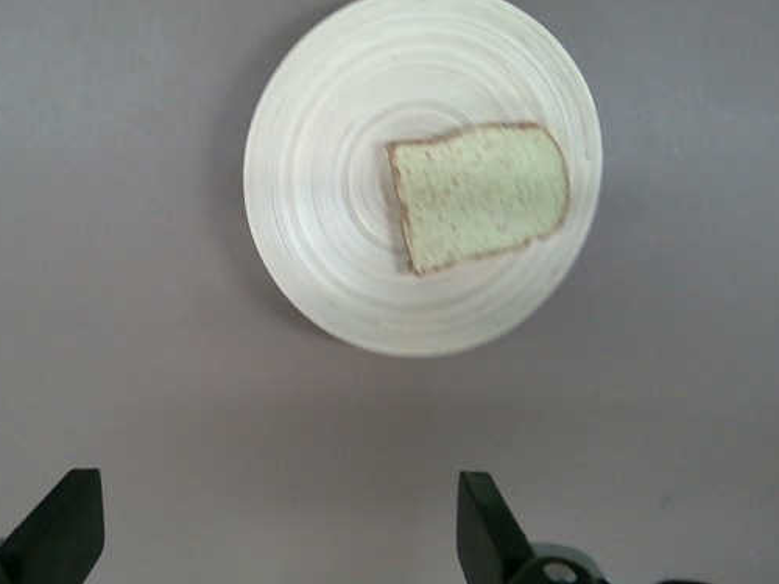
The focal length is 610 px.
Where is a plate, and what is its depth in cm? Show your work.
Pixel: (415, 61)
Edge pixels: (291, 300), (553, 38)
Size in pixels = √((553 − 291)² + (300 − 38)²) = 371 px
True size ≈ 30.2 cm
Distance = focal length × true size ÷ size in pixels = 610 × 30.2 ÷ 371 = 49.7 cm
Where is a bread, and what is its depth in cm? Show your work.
Pixel: (480, 187)
Edge pixels: (401, 210), (568, 176)
Size in pixels = √((568 − 401)² + (210 − 176)²) = 170 px
True size ≈ 14.2 cm
Distance = focal length × true size ÷ size in pixels = 610 × 14.2 ÷ 170 = 51.0 cm
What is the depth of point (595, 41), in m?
0.532
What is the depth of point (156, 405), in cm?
55.5
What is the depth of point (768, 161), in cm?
57.6
